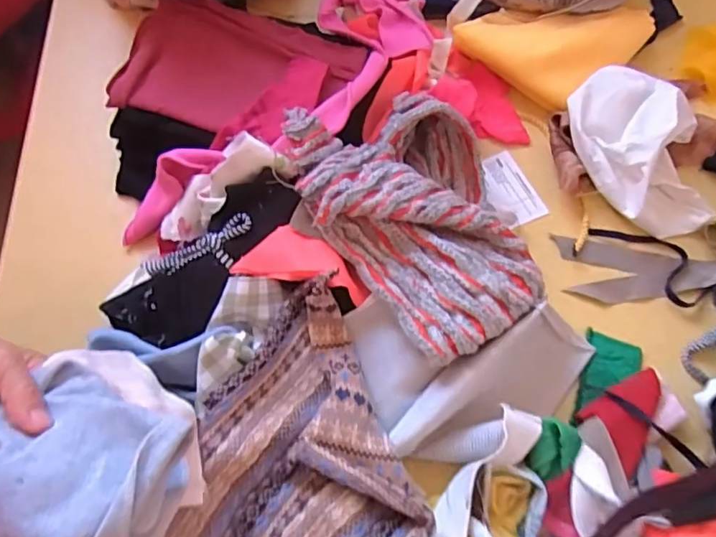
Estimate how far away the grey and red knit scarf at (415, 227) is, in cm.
58.9
